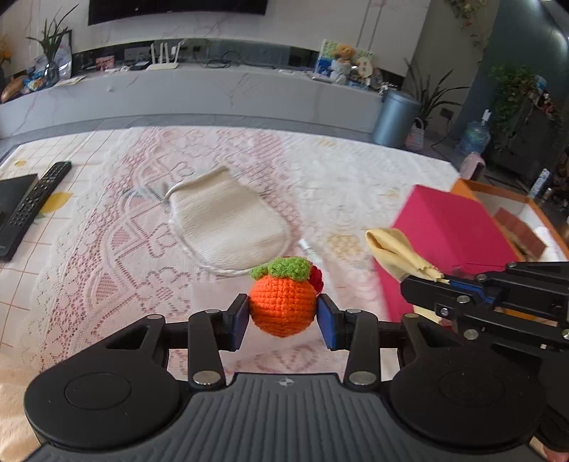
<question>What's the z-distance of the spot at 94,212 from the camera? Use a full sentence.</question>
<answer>Measured from the camera, the spot at 94,212 is 28.3 centimeters away.</answer>
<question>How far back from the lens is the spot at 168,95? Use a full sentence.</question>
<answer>The spot at 168,95 has a depth from the camera of 132.3 centimeters.</answer>
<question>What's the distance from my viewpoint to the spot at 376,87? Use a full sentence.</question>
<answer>The estimated depth of the spot at 376,87 from the camera is 161.0 centimeters.</answer>
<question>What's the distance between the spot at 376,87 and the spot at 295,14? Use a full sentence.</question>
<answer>The distance from the spot at 376,87 to the spot at 295,14 is 77.5 centimeters.</answer>
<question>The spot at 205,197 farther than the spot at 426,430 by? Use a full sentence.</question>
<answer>The spot at 205,197 is more remote from the camera than the spot at 426,430 by 27.1 centimeters.</answer>
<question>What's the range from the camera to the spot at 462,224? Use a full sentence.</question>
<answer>By my estimate, the spot at 462,224 is 21.4 centimeters from the camera.</answer>
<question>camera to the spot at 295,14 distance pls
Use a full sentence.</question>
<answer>The estimated depth of the spot at 295,14 from the camera is 125.5 centimeters.</answer>
